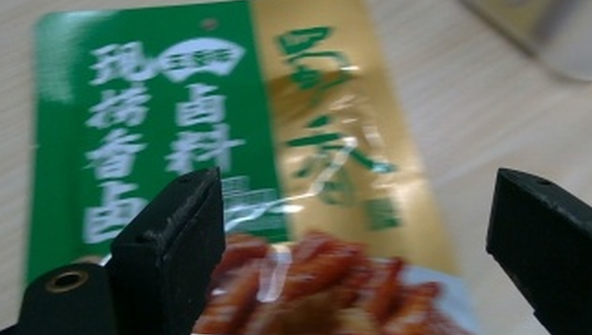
Query: Estimate the distance between the camera and the point at (x=490, y=19). (Unit: cm)
Result: Relative to the camera, the point at (x=490, y=19) sits at a depth of 20.9 centimeters.
Query: Estimate the distance between the camera and the green-and-gold snack pouch seen at (x=237, y=167). (Unit: cm)
Result: Relative to the camera, the green-and-gold snack pouch seen at (x=237, y=167) sits at a depth of 16.7 centimeters.
Query: Estimate the distance between the camera and the point at (x=495, y=52). (Unit: cm)
Result: Relative to the camera, the point at (x=495, y=52) sits at a depth of 20.0 centimeters.
Query: Estimate the distance between the camera and the point at (x=554, y=85). (Unit: cm)
Result: Relative to the camera, the point at (x=554, y=85) sits at a depth of 18.9 centimeters.
Query: Estimate the distance between the camera and the point at (x=132, y=94). (Unit: cm)
Result: Relative to the camera, the point at (x=132, y=94) sits at a depth of 19.1 centimeters.
Query: Estimate the distance between the camera and the point at (x=15, y=270). (Unit: cm)
Result: Relative to the camera, the point at (x=15, y=270) sits at a depth of 16.6 centimeters.
Query: Of the point at (x=176, y=220) and the point at (x=446, y=163), which has the smaller depth?
Result: The nearer to the camera, of the point at (x=176, y=220) and the point at (x=446, y=163), is the point at (x=176, y=220).
